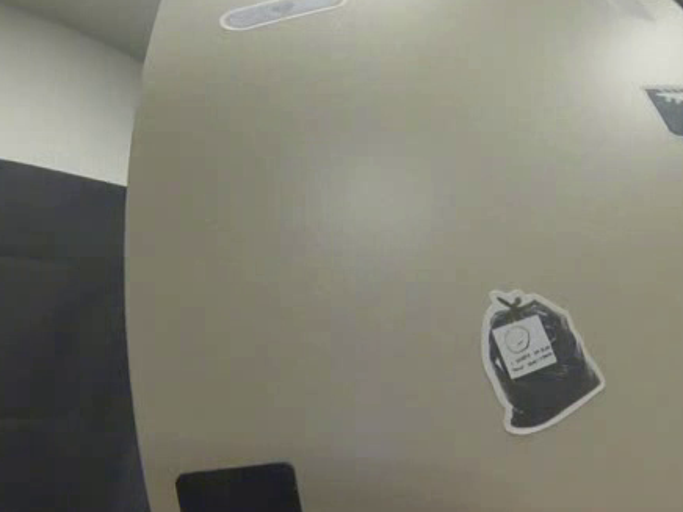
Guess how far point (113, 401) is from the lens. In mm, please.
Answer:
Close to 932 millimeters.
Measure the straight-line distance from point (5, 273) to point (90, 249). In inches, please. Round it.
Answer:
9 inches or so.
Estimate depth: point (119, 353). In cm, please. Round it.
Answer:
Looks like 100 centimeters.
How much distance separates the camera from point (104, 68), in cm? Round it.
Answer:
I'd estimate 193 centimeters.
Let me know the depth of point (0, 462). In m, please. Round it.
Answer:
Around 0.68 meters.
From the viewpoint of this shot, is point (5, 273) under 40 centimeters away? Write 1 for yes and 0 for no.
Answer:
0
